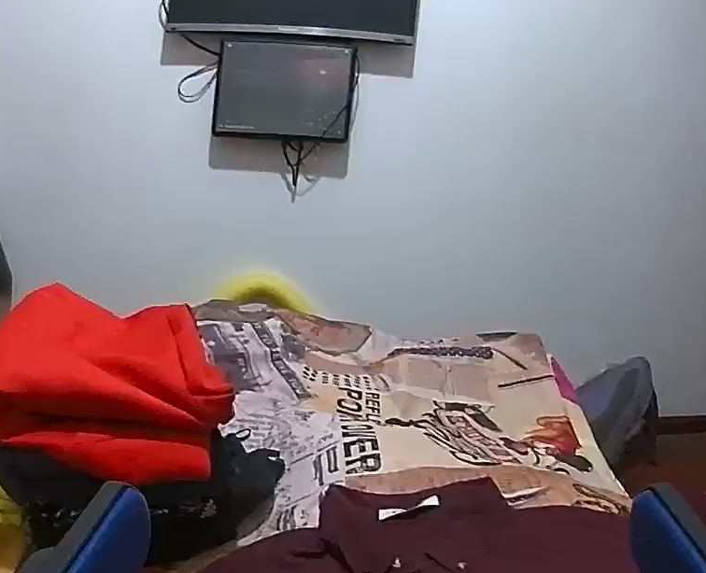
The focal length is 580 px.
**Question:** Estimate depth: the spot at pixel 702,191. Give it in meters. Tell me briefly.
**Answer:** In this image, the depth of the spot at pixel 702,191 is roughly 1.822 m.

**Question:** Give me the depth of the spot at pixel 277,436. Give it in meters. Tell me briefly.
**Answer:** The range from the camera to the spot at pixel 277,436 is 0.738 m.

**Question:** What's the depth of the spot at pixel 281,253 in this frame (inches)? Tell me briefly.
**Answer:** The estimated depth of the spot at pixel 281,253 from the camera is 68.9 in.

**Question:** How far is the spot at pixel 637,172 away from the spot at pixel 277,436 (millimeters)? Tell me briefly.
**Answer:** Going straight from the spot at pixel 637,172 to the spot at pixel 277,436 covers 1620 mm.

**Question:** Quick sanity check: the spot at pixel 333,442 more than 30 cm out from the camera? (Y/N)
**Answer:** Y

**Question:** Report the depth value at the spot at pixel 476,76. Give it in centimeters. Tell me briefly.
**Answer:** Relative to the camera, the spot at pixel 476,76 sits at a depth of 167.4 cm.

